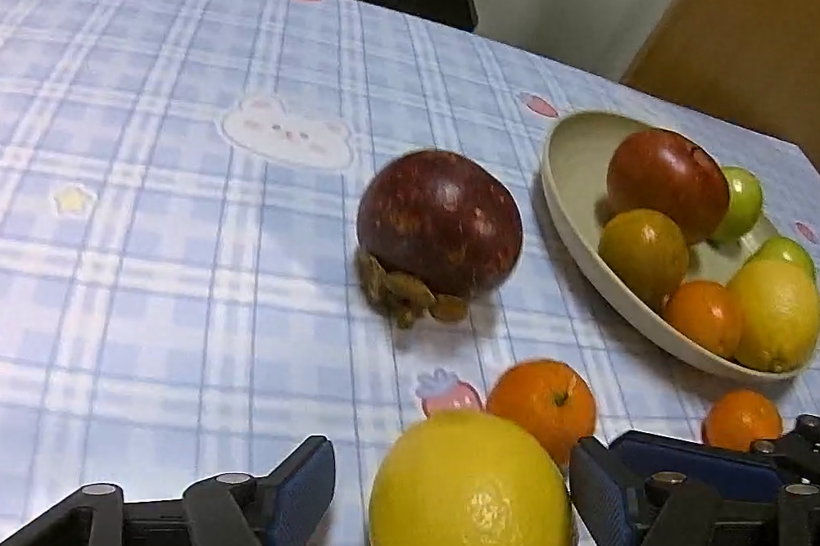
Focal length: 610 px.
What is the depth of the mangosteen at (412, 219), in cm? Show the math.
Real span: about 5.5 cm
Edge pixels: (372, 179), (485, 292)
Span in the image = sqrt((485 - 372)^2 + (292 - 179)^2) = 160 px
Depth = focal length * real span / span in the image = 610 * 5.5 / 160 = 21.0 cm
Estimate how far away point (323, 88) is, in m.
0.307
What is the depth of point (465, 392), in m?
0.223
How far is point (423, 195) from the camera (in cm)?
19.9
